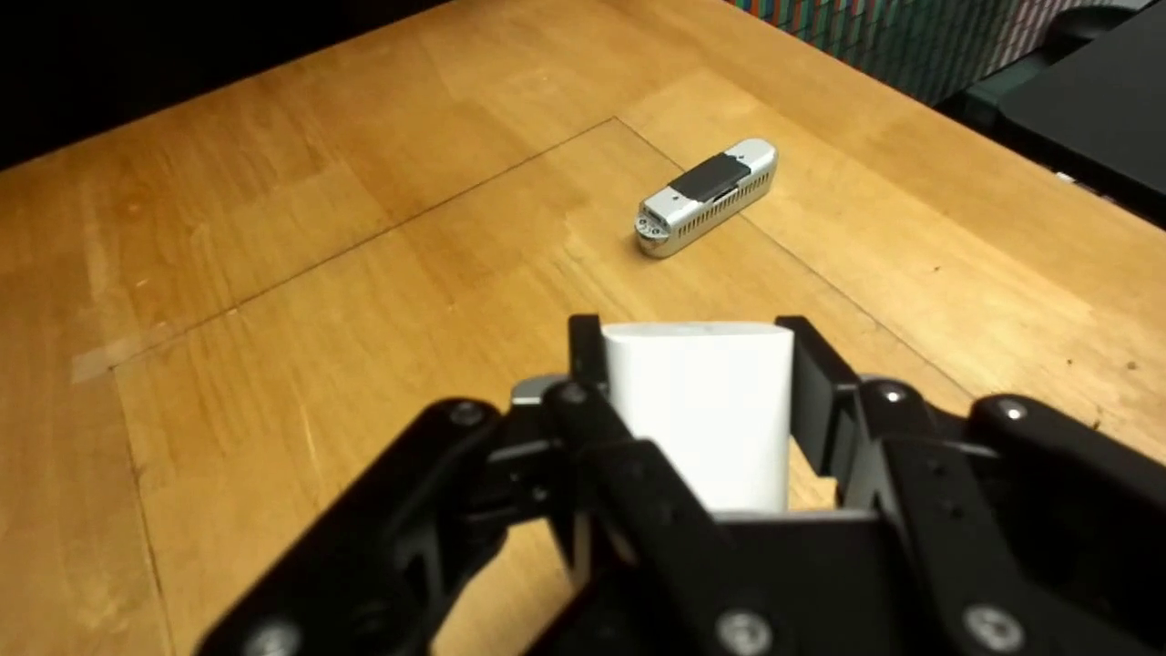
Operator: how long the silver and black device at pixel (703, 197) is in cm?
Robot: roughly 8.7 centimeters
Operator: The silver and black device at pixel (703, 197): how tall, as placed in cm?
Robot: roughly 2.6 centimeters
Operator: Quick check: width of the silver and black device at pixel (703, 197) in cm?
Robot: roughly 3.0 centimeters
